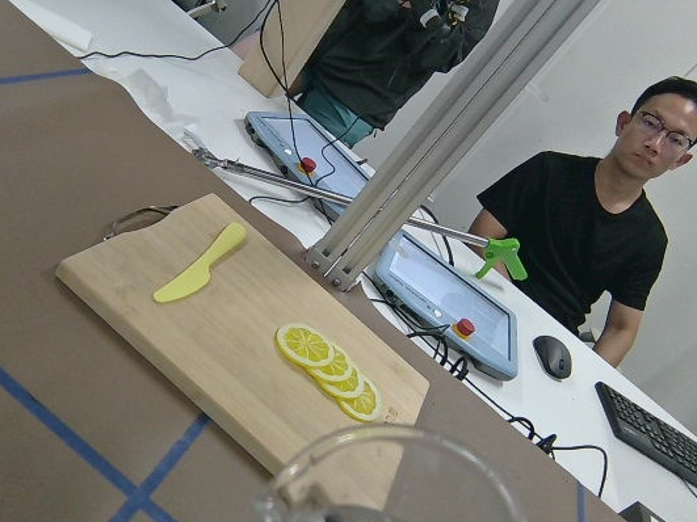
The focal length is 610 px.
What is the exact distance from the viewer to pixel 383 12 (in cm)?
151.9

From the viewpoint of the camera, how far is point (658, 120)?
58.47 inches

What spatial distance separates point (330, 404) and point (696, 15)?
2.265 meters

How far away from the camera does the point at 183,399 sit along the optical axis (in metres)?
0.484

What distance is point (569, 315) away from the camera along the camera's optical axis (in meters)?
1.721

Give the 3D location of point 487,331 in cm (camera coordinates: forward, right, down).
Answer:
(108.8, 24.6, 12.4)

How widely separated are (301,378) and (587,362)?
38.18 inches

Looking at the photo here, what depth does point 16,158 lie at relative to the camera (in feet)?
1.848

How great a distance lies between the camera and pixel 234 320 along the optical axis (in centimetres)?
55.9

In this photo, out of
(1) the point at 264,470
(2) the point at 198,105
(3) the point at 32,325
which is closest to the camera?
(3) the point at 32,325

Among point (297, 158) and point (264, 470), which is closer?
point (264, 470)

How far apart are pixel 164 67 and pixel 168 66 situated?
1.8 cm

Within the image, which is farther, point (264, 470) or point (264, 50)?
point (264, 50)

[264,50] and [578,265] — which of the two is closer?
[264,50]

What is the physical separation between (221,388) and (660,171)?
1397 millimetres

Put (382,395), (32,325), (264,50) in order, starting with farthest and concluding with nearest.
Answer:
(264,50)
(382,395)
(32,325)

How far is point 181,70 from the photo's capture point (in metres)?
1.181

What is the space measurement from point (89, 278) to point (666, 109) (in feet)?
4.746

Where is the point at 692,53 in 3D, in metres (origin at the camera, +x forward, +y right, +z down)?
(2.204, 1.247, -0.755)

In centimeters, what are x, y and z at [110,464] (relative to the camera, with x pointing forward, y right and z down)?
(41.0, -16.0, 13.8)

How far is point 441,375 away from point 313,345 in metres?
0.218

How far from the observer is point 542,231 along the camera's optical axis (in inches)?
65.39

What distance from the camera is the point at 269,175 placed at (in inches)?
39.83
